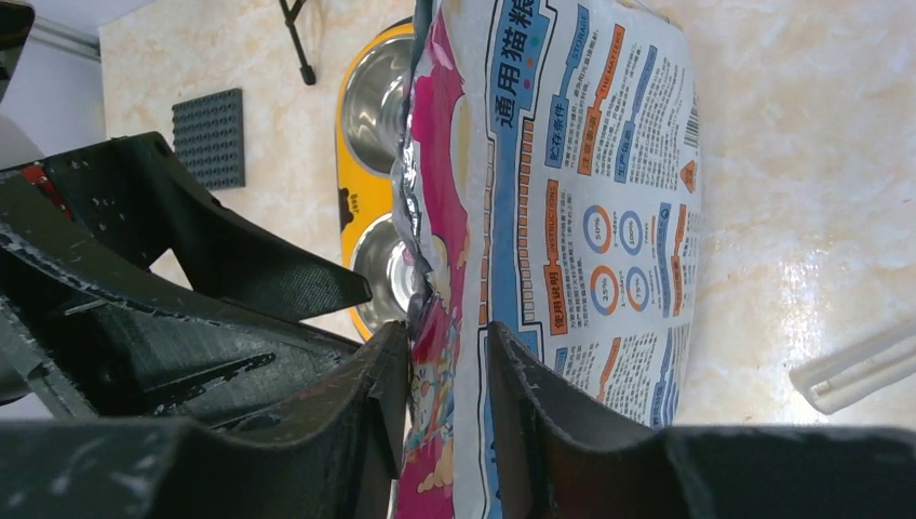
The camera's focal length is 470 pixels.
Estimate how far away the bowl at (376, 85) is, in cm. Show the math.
Physical span: about 12.4 cm
Edges: (363, 166), (383, 41)
Span in pixels = sqrt((383 - 363)^2 + (166 - 41)^2) = 127 px
Depth = focal length * physical span / span in pixels = 470 * 12.4 / 127 = 45.9 cm
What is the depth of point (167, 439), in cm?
3.3
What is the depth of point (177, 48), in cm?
65.6
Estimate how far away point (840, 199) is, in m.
0.35
